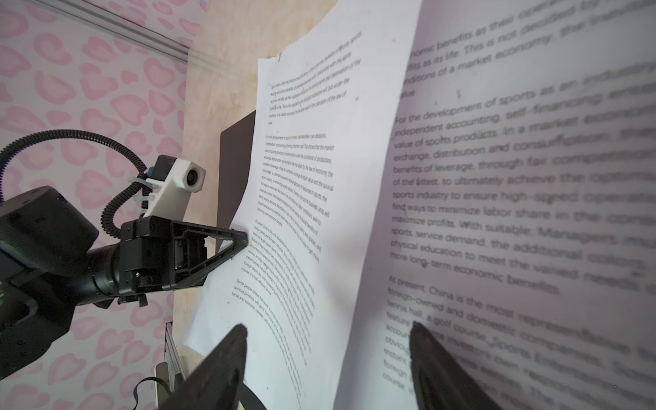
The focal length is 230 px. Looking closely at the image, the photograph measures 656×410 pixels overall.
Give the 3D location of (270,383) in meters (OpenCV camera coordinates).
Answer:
(-0.046, 0.139, 0.192)

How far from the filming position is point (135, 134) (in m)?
0.612

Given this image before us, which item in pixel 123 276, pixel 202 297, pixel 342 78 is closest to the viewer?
pixel 342 78

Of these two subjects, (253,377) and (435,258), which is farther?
(253,377)

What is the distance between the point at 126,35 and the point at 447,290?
847 mm

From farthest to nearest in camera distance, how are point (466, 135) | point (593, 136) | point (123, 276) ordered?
point (123, 276), point (466, 135), point (593, 136)

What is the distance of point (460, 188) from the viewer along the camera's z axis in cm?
9.4

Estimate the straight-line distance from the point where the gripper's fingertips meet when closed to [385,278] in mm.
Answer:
43

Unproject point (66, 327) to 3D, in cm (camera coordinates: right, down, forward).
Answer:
(-26.6, 11.7, 23.5)

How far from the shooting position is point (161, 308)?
2.186 feet

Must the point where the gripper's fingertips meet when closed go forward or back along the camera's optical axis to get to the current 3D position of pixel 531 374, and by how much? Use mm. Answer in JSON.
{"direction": "back", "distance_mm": 18}

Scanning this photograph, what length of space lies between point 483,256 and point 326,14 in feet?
0.586

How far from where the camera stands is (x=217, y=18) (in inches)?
15.94

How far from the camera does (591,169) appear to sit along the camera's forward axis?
0.068m

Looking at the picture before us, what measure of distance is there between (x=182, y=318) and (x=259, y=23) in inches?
21.92

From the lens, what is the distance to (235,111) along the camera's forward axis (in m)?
0.310

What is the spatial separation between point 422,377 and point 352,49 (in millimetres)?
153

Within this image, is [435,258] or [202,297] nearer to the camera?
[435,258]

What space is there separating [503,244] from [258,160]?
0.717 ft

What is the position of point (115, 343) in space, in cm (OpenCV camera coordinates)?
(-55.8, 34.1, 60.6)

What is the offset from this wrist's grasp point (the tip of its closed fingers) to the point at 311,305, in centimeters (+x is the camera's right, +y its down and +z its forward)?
(-0.8, 1.2, 6.0)

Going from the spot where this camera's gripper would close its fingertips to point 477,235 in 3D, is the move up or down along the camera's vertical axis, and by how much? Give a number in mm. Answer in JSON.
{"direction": "up", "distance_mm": 40}

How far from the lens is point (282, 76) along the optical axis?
0.213 m

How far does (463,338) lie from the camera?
9.1 cm

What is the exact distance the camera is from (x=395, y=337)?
114 millimetres

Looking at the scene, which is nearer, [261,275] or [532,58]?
[532,58]
